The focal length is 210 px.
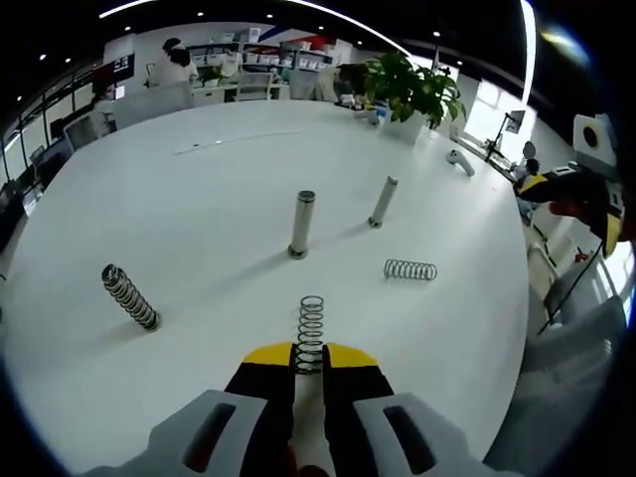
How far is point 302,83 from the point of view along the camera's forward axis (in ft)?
5.035

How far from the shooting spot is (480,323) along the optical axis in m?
0.152

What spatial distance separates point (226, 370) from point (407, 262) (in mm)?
174

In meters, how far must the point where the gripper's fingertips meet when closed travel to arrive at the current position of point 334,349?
0.022

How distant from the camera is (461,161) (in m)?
0.550

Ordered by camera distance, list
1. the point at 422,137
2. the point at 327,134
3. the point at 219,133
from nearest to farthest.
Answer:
the point at 219,133 → the point at 327,134 → the point at 422,137

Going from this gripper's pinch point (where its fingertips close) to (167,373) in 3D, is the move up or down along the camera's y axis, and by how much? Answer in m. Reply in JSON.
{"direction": "down", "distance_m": 0.020}

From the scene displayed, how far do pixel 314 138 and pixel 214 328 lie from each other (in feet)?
1.406

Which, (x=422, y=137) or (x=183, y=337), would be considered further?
(x=422, y=137)

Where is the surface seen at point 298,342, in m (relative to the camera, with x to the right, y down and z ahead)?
(-0.009, 0.061, 0.126)

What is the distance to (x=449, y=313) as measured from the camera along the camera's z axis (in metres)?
0.157

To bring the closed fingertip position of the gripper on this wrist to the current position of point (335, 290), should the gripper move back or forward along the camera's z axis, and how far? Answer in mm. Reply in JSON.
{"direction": "forward", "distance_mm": 44}

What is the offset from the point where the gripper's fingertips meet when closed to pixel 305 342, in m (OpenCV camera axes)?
(-0.008, 0.002, 0.010)

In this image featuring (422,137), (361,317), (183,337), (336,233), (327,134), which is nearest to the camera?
(183,337)

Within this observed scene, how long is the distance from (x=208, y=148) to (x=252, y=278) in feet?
0.998

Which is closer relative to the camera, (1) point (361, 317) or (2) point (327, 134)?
(1) point (361, 317)

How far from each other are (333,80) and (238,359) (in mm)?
1716

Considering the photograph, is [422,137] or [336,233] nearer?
[336,233]

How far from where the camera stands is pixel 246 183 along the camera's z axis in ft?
0.810

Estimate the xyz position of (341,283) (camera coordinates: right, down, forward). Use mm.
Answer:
(23, 28, 165)

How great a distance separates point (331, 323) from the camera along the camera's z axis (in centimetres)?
13.9

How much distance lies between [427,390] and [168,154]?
0.483m

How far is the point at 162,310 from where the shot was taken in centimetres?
11.9

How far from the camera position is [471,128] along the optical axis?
3375 mm

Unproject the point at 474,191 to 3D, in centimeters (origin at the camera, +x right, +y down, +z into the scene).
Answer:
(44.6, -15.7, 43.6)

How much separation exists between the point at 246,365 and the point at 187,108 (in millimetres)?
1209

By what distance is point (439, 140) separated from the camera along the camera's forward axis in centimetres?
100.1
